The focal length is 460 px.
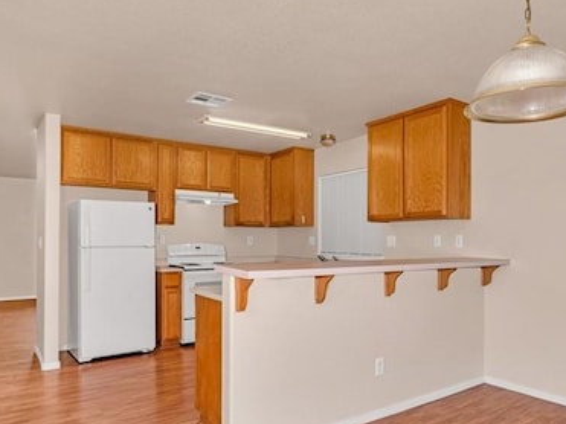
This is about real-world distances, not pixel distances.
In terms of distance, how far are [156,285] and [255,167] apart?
6.72 ft

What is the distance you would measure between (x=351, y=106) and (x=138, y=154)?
8.83 feet

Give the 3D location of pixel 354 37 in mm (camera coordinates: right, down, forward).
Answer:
(443, -1040, 2822)

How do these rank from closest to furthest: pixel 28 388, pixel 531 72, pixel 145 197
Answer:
pixel 531 72 → pixel 28 388 → pixel 145 197

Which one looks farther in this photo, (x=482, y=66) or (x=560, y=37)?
(x=482, y=66)

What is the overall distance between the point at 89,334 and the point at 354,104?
11.2ft

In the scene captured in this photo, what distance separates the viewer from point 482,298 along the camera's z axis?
12.6ft

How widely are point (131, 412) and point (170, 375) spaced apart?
87 cm

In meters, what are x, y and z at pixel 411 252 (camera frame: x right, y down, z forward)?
(1.31, 0.42, 4.57)

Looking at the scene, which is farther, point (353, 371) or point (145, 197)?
point (145, 197)

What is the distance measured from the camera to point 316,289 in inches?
111

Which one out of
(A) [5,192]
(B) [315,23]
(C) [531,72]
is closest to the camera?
(C) [531,72]

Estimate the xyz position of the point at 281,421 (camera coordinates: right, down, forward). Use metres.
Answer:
(0.00, 1.24, 2.66)

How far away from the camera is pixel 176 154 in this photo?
5860 mm

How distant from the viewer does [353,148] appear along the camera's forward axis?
547 cm

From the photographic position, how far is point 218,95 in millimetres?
4031

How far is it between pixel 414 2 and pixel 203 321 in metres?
2.29

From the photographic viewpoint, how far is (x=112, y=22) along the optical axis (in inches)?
109

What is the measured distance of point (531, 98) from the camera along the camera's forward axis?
1957mm

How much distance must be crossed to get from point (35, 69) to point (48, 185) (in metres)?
1.48

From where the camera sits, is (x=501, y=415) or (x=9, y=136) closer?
(x=501, y=415)

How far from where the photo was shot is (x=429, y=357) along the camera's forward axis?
3.42m

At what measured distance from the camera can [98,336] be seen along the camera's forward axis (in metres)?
4.82
